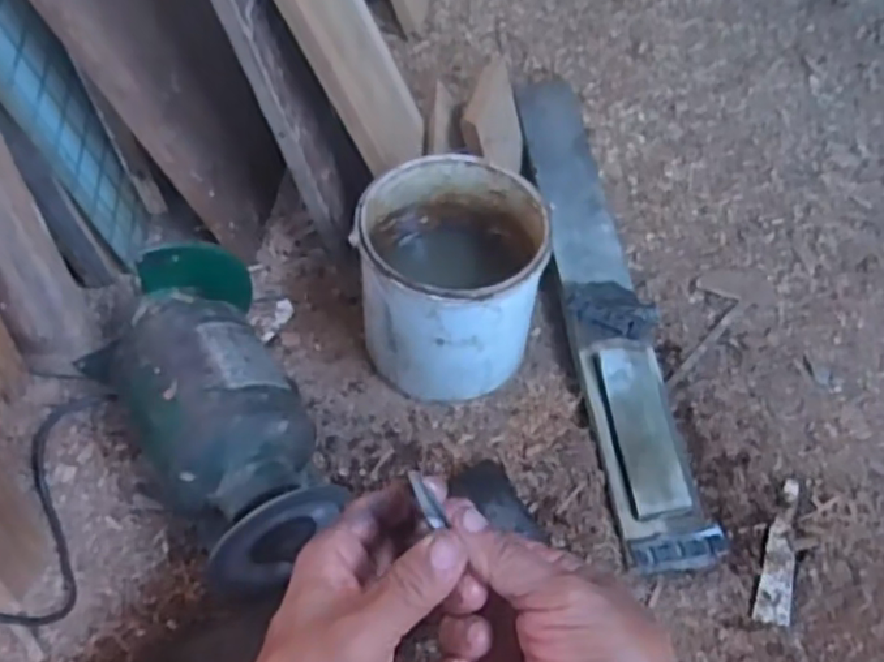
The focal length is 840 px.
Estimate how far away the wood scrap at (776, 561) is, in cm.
76.9
